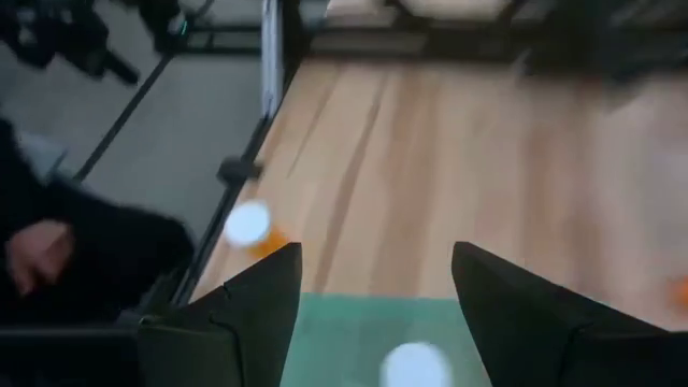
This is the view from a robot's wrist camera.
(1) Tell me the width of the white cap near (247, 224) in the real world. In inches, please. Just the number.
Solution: 1.8
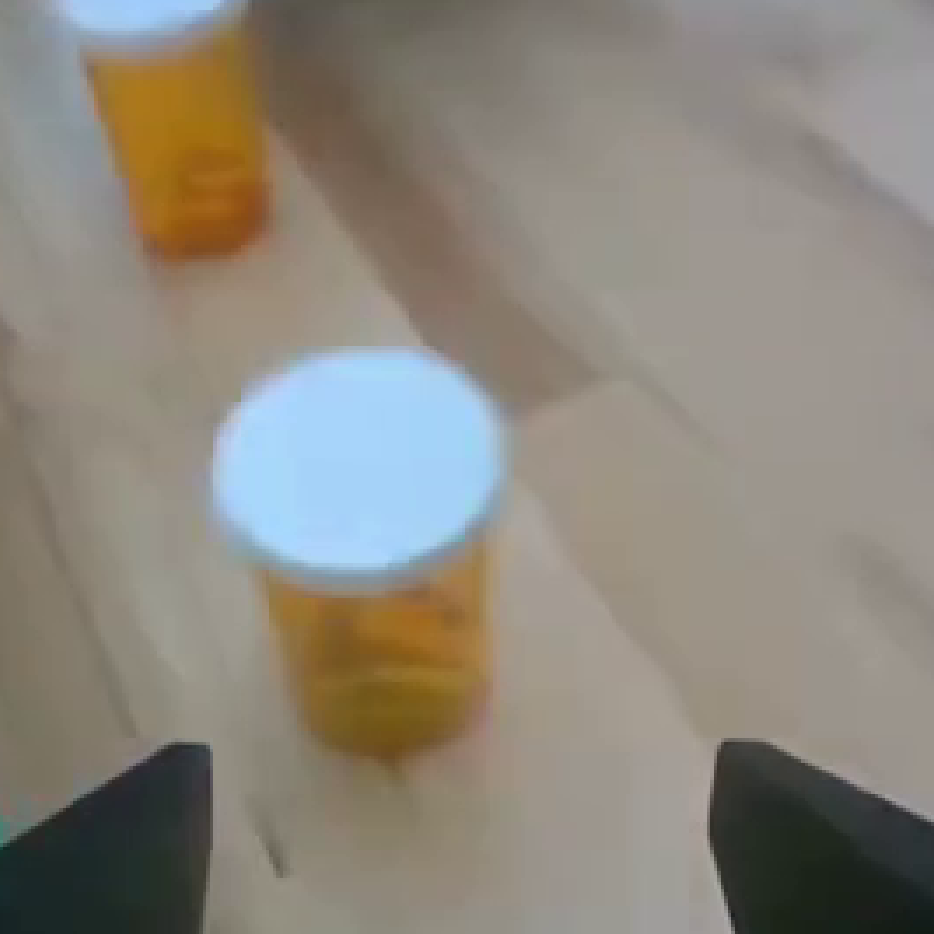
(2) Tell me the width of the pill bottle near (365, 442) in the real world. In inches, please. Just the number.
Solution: 1.4
